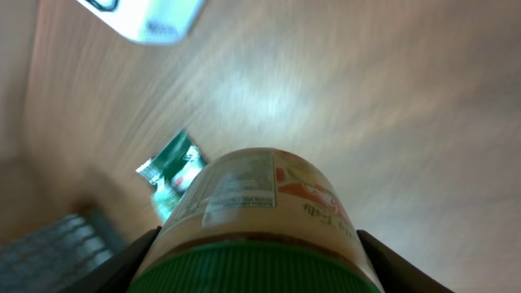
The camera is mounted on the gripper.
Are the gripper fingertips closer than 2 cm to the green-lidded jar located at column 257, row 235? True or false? false
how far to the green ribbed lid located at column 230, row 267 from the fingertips 3.9 cm away.
